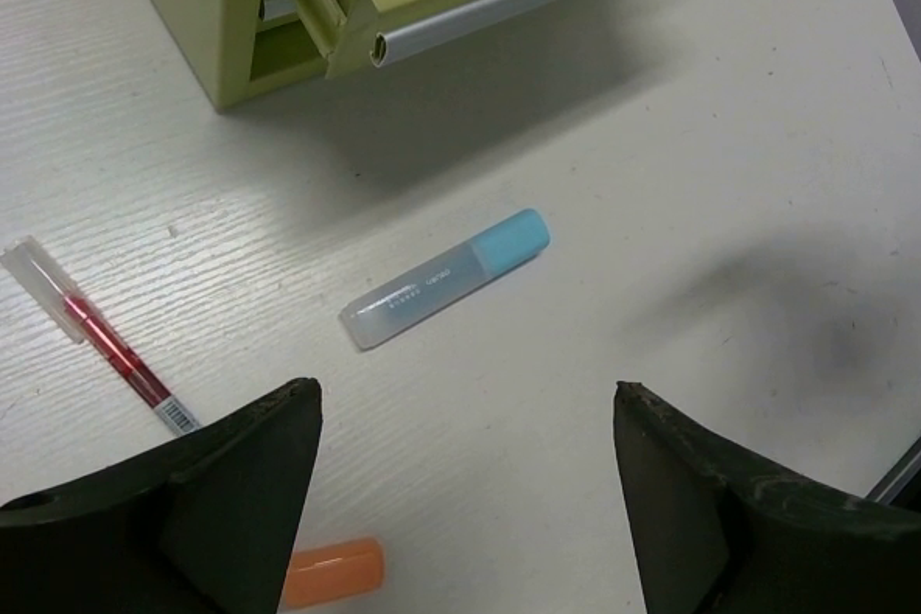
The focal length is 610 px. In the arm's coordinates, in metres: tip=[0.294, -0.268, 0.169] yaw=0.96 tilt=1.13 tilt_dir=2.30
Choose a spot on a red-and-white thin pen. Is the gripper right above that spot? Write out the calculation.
Red-and-white thin pen: pixel (33, 266)
Where the gripper would land: (331, 417)
Error right in the image ~ -0.123 m
Error up in the image ~ 0.058 m
Image right, in the arm's axes = (cos(yaw), sin(yaw)) = (cos(0.96), sin(0.96)) = (0.574, 0.819)
Image up, in the arm's axes = (-sin(yaw), cos(yaw)) = (-0.819, 0.574)
Move = error right * image right + error up * image up = -0.123 * (0.574, 0.819) + 0.058 * (-0.819, 0.574) = (-0.118, -0.067) m
Goal = tip + move = (0.294, -0.268) + (-0.118, -0.067) = (0.176, -0.335) m
Length of the move = sqrt((-0.118)**2 + (-0.067)**2) = 0.136 m
Lined up (within 0.02 m)? 0.136 >= 0.02, so no
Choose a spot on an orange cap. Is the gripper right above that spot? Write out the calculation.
Orange cap: pixel (344, 569)
Where the gripper would land: (331, 417)
Error right in the image ~ 0.007 m
Error up in the image ~ -0.066 m
Image right, in the arm's axes = (cos(yaw), sin(yaw)) = (cos(0.96), sin(0.96)) = (0.574, 0.819)
Image up, in the arm's axes = (-sin(yaw), cos(yaw)) = (-0.819, 0.574)
Move = error right * image right + error up * image up = 0.007 * (0.574, 0.819) + (-0.066) * (-0.819, 0.574) = (0.058, -0.032) m
Goal = tip + move = (0.294, -0.268) + (0.058, -0.032) = (0.352, -0.300) m
Length of the move = sqrt(0.058**2 + (-0.032)**2) = 0.066 m
Lined up (within 0.02 m)? 0.066 >= 0.02, so no
